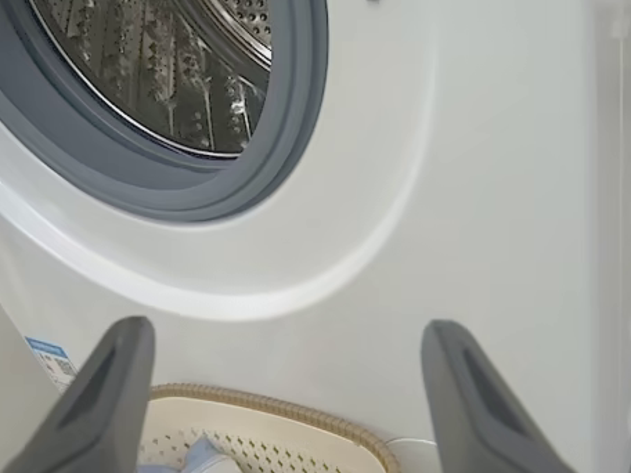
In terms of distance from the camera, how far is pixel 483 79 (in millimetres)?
316

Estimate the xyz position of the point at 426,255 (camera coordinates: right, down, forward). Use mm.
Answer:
(62, 11, 390)

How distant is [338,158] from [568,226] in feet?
0.44

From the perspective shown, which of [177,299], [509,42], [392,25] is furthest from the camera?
[177,299]

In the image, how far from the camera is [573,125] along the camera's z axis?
0.31 m

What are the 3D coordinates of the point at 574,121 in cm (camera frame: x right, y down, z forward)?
(11.2, -5.0, 30.9)

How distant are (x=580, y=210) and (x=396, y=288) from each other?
12.2 centimetres

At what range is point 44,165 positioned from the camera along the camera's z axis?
551 mm

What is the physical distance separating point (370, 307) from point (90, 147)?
27.2 cm

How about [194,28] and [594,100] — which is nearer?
[594,100]

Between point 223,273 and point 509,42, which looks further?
point 223,273

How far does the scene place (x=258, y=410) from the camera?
1.829 ft

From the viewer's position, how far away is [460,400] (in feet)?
0.29

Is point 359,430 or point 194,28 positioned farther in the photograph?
point 194,28

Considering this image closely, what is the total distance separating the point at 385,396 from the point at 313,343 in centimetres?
6.3

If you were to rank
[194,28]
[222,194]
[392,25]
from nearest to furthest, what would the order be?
[392,25], [222,194], [194,28]

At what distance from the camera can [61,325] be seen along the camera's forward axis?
66.6 cm

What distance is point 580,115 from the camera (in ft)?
1.00

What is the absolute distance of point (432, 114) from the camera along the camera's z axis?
340 mm

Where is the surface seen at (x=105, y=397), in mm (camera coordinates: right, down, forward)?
(-27, 21, 85)

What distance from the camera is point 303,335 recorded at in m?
0.49

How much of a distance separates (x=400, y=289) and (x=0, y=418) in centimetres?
66.5

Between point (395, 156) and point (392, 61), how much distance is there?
5.1cm
